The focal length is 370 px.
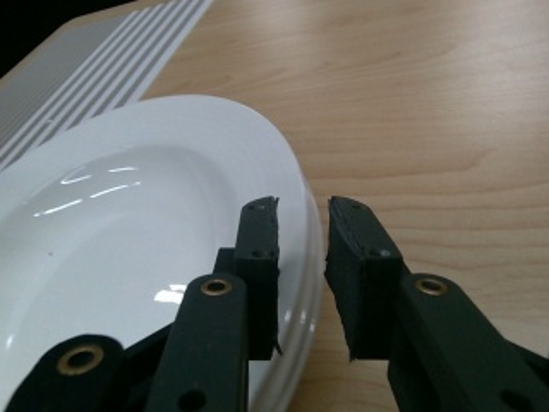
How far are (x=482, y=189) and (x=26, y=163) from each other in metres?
0.241

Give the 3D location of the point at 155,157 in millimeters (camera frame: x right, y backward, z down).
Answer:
(-61, -191, -25)

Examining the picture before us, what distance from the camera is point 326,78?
26.1 cm

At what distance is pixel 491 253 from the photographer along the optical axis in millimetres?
149

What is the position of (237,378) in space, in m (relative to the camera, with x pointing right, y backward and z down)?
(-0.005, -0.050, 0.023)

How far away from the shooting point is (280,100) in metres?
0.263

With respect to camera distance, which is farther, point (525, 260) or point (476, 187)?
point (476, 187)

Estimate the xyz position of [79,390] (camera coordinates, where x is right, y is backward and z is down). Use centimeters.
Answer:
(-2.6, -4.9, 2.4)

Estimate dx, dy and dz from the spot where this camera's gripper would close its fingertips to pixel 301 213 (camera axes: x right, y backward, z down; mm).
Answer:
(-1, 14, -4)

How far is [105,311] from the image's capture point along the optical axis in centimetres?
16.9

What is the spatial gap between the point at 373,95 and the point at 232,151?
11.8cm

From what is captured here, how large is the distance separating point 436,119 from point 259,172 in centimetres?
12.1

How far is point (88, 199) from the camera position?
0.203 metres

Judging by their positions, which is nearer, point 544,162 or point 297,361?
point 297,361

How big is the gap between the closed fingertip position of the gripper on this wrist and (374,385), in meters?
0.067

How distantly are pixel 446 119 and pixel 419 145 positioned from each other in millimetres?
23

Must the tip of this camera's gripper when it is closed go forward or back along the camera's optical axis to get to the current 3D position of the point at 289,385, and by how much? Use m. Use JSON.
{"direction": "back", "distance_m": 0.027}

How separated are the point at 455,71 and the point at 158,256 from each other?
199 mm

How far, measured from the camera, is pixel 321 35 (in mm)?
301

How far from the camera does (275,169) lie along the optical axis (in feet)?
0.420

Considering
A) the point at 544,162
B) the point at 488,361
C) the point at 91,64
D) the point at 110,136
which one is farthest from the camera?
the point at 91,64

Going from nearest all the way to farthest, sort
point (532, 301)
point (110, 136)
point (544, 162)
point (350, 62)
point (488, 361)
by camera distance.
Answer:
point (488, 361) → point (532, 301) → point (544, 162) → point (110, 136) → point (350, 62)

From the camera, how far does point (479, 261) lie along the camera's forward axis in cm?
14.8

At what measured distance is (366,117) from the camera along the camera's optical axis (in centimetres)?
22.3

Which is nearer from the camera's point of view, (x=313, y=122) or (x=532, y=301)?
(x=532, y=301)

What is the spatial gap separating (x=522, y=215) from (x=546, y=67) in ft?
0.333

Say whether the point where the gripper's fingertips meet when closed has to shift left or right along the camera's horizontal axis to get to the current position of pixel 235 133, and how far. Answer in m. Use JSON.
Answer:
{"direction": "left", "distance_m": 0.025}
